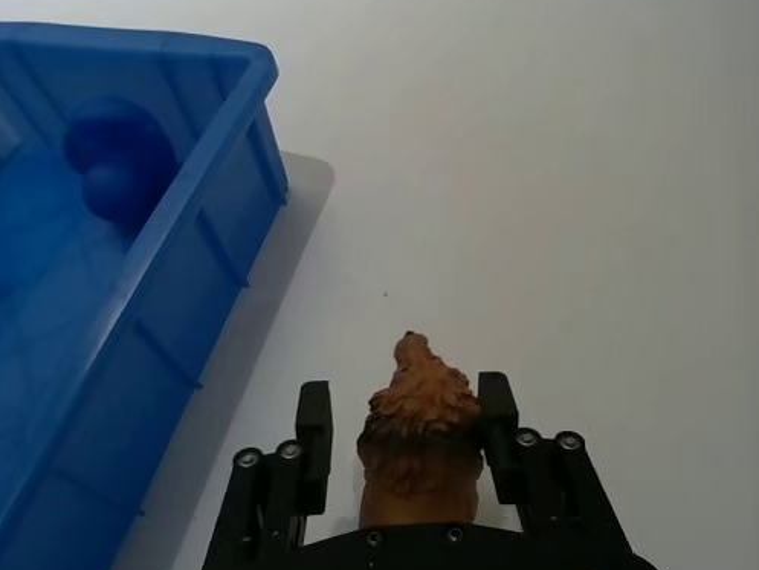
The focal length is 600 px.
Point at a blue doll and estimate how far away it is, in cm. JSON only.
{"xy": [115, 156], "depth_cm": 26.1}
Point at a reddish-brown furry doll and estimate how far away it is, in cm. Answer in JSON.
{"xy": [420, 433], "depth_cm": 15.7}
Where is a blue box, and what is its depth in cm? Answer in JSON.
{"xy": [249, 61], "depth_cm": 23.6}
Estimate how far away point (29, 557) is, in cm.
15.4
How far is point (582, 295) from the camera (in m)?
0.239
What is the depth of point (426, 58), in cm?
33.9
